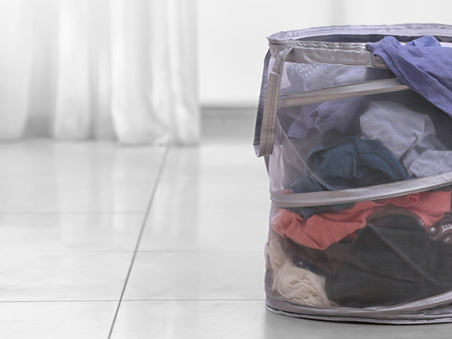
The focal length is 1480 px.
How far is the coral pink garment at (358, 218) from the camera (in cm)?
209.0
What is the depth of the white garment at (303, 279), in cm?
214.8
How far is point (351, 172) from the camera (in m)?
2.077
